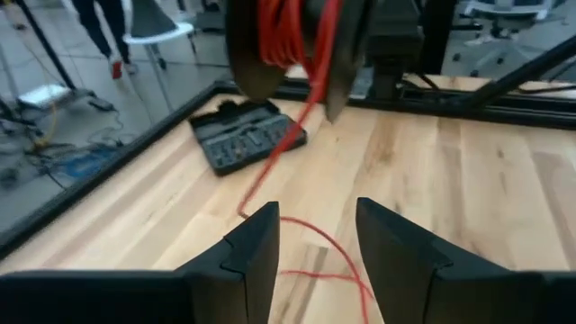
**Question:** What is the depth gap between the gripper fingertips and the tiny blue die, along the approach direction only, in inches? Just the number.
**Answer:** tiny blue die not found

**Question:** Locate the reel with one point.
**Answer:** (297, 40)

